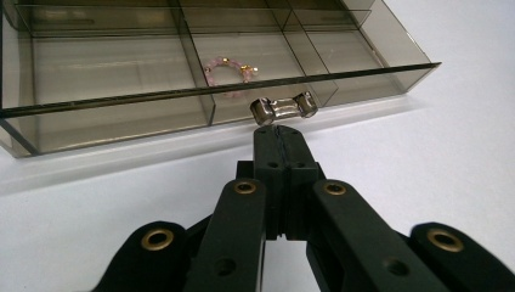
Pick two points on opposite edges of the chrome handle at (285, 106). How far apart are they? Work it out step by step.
Actual size ≈ 3.2 cm
Opposite edges: (253, 113), (313, 102)
Size in pixels = √((313 - 253)² + (113 - 102)²) = 61 px
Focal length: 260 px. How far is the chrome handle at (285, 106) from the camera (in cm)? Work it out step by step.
Depth = focal length × actual size / size in pixels = 260 × 3.2 / 61 = 13.6 cm
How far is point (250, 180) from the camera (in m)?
0.072
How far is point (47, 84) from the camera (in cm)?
12.2
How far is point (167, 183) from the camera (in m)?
0.114
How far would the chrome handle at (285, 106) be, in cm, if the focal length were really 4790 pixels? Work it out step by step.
Depth = focal length × actual size / size in pixels = 4790 × 3.2 / 61 = 251.3 cm
